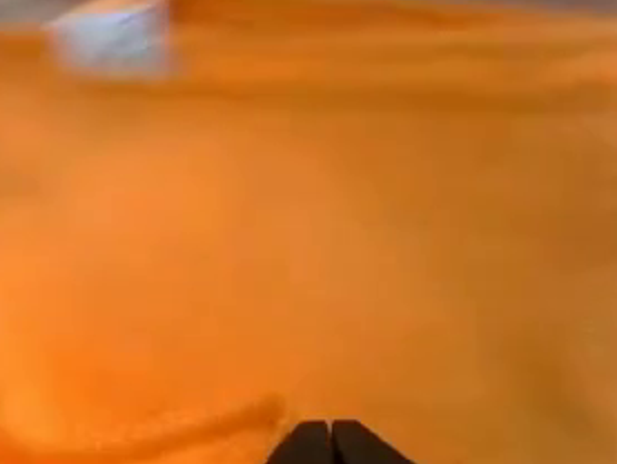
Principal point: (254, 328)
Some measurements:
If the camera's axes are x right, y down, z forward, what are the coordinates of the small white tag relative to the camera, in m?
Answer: (-0.035, -0.065, 0.163)
